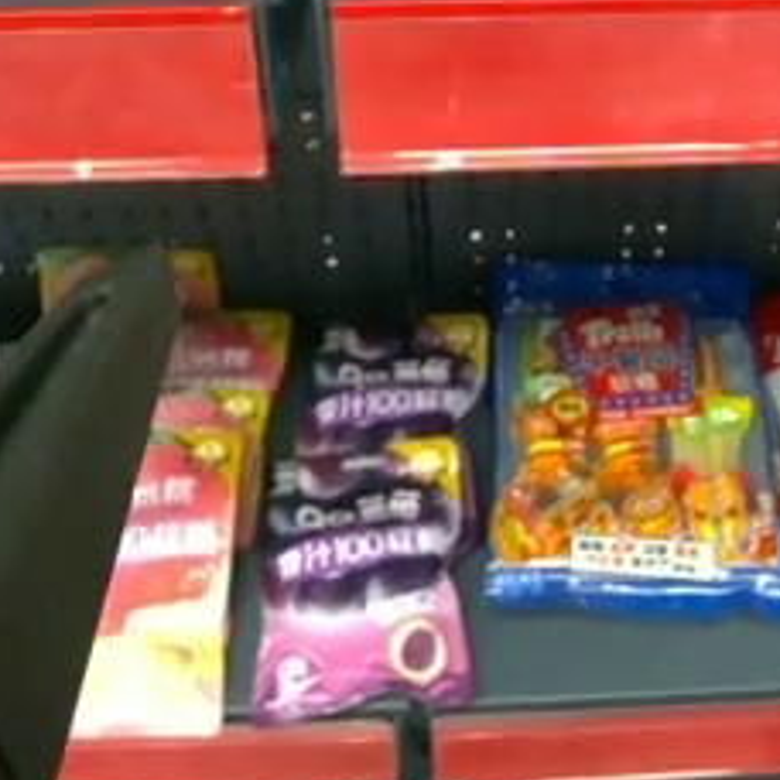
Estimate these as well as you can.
From the image, the width of the candy bags is estimated at 15 cm.
From the look of it, the candy bags are 62 cm from the camera.
